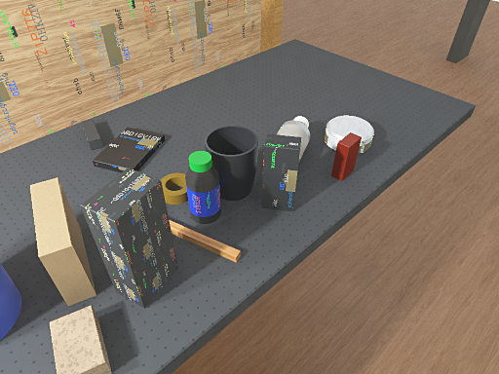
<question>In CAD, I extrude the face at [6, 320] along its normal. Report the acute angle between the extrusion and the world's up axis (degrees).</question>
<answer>88°</answer>
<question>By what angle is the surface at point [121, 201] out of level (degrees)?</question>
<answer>0°</answer>
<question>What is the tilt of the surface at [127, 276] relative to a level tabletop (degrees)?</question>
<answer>90°</answer>
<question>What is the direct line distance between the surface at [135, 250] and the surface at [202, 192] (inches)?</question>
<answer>6 inches</answer>
